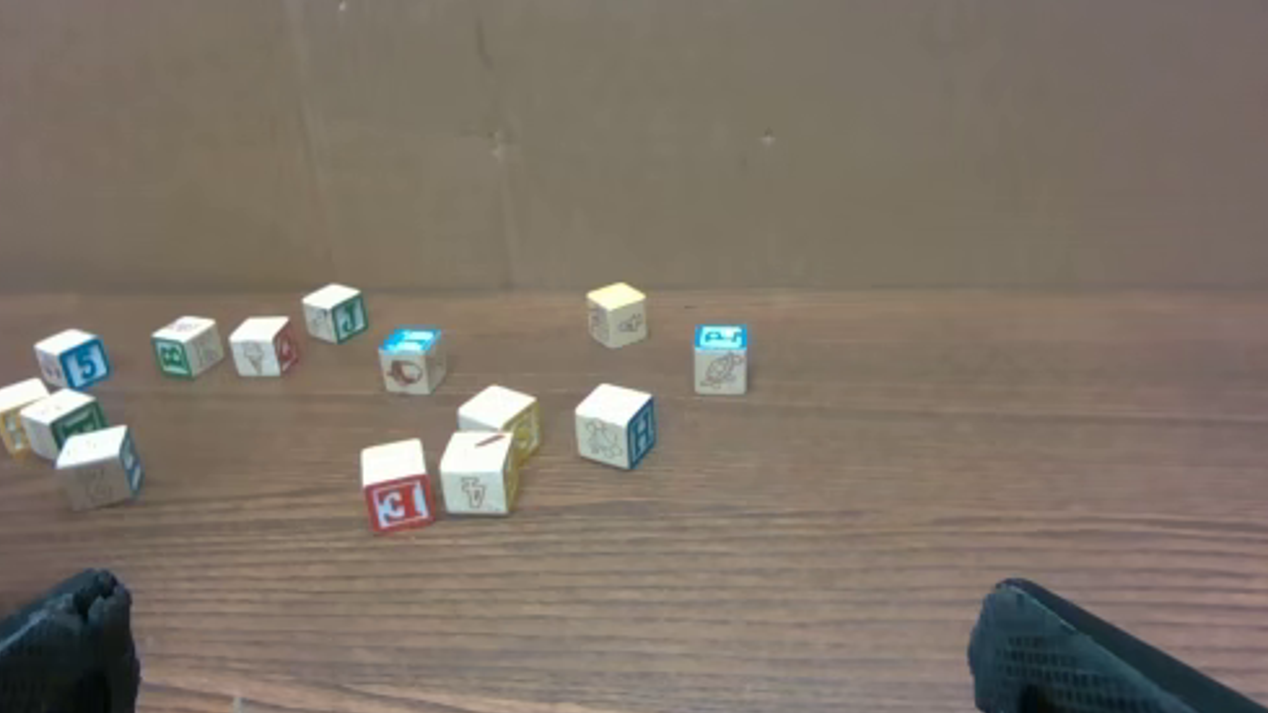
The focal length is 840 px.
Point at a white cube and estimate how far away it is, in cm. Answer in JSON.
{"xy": [410, 351], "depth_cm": 50.2}
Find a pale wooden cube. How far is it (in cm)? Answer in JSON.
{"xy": [618, 408], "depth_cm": 43.3}
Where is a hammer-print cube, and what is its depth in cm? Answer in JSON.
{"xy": [71, 353], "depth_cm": 53.9}
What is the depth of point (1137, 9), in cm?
49.1
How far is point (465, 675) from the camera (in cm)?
32.2
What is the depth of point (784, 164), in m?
0.571
